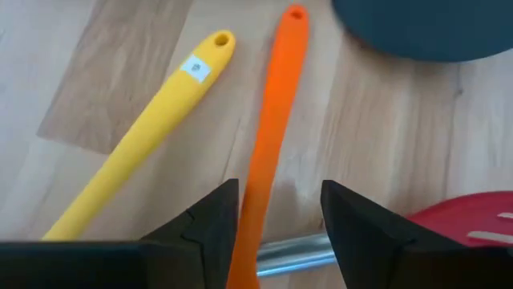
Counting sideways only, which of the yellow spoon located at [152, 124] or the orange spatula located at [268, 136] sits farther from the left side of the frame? the orange spatula
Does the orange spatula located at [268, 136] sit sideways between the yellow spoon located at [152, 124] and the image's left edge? no
